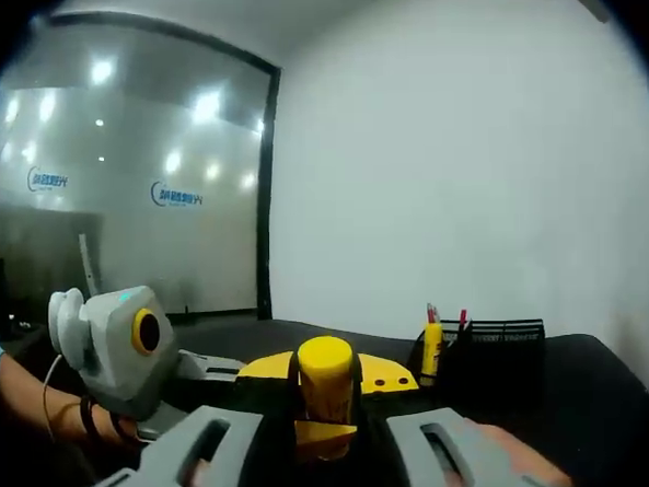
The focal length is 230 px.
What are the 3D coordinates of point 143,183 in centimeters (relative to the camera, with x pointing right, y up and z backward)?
(-71.1, 24.1, -69.0)

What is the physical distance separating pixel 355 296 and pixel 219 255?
597 millimetres

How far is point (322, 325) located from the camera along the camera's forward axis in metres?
0.837

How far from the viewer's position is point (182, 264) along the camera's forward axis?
803mm

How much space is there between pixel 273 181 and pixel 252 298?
0.578 m

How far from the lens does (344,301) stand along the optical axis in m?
0.779

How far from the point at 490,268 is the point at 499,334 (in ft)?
0.833

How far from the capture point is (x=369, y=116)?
0.756 metres

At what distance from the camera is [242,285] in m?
1.004

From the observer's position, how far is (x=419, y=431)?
0.146 ft

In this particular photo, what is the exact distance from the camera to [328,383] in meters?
0.101

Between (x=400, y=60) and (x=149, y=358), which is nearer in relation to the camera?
(x=149, y=358)

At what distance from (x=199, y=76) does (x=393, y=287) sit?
1.337 meters

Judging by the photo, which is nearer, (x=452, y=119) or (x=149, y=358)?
(x=149, y=358)

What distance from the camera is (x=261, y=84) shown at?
45.46 inches

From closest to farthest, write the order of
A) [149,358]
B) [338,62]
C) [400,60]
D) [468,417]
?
1. [149,358]
2. [468,417]
3. [400,60]
4. [338,62]

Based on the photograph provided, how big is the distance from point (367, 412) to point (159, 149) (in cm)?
107.3

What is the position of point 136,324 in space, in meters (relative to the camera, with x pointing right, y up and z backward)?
(-0.103, -0.043, -0.090)

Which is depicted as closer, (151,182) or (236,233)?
(151,182)

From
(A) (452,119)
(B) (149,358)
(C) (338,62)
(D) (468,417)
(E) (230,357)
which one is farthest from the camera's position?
(C) (338,62)

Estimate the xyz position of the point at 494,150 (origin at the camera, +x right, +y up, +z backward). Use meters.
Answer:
(0.461, 0.258, -0.473)

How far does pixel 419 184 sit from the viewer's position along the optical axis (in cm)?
62.6

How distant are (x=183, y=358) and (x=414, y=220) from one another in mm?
636
